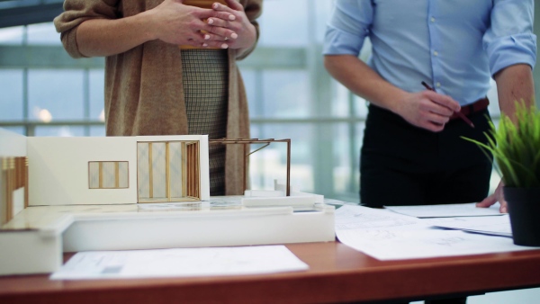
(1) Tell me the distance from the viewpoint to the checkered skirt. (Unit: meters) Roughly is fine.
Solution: 1.9
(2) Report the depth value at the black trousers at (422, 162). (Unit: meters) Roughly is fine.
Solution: 2.0
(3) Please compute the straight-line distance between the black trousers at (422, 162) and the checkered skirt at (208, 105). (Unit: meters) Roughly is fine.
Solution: 0.6
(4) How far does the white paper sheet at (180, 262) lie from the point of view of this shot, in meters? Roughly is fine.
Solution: 1.2
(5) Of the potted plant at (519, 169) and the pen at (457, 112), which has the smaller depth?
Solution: potted plant
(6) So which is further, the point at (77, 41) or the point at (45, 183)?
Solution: point at (77, 41)
